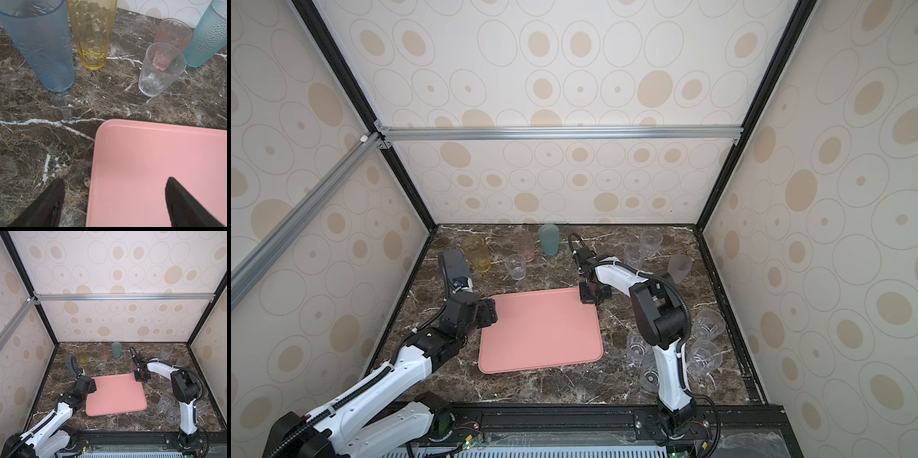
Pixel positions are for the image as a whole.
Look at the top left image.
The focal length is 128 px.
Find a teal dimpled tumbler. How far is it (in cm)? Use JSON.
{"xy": [213, 33], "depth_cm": 26.0}
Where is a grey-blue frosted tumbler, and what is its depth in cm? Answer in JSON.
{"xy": [43, 49], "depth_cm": 16.8}
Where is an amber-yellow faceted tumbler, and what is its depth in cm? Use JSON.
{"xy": [92, 33], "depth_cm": 22.0}
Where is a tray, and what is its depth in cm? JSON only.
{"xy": [199, 157], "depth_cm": 23.8}
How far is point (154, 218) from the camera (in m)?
0.191
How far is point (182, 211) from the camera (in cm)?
7.3
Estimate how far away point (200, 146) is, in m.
0.246
